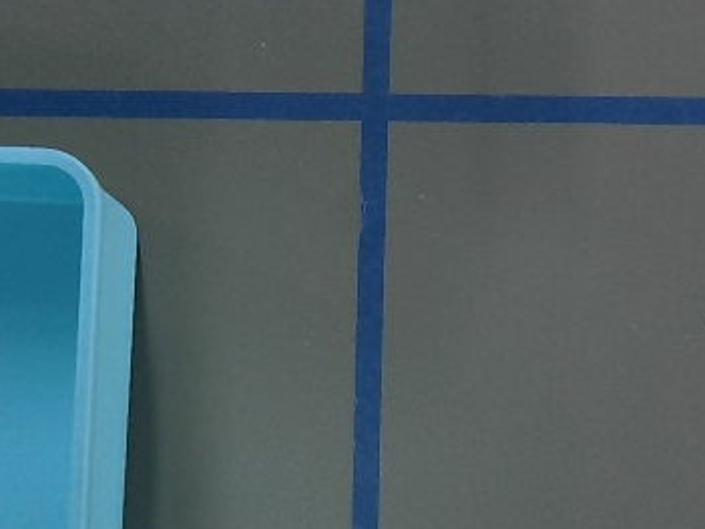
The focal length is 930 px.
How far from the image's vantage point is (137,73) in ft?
1.15

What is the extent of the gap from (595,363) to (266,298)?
12.9cm

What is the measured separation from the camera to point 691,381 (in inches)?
14.31

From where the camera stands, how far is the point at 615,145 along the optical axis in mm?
362

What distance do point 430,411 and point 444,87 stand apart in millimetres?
124

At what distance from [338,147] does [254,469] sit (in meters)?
0.13

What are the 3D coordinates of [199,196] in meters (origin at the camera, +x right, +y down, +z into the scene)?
(-0.059, -0.026, 0.353)

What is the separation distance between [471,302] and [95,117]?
0.526 feet

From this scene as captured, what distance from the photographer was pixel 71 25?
1.149ft

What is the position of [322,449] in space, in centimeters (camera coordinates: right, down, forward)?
(-1.2, 7.2, 35.6)

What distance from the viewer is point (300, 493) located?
1.168ft

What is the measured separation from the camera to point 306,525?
35.6 cm

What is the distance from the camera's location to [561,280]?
0.36 metres

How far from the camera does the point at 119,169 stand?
0.35 metres

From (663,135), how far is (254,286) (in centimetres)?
16.7

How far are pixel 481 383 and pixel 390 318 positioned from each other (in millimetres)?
43

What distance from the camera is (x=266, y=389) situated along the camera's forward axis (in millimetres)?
355

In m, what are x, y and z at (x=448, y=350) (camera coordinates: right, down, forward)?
(0.037, 0.033, 0.359)
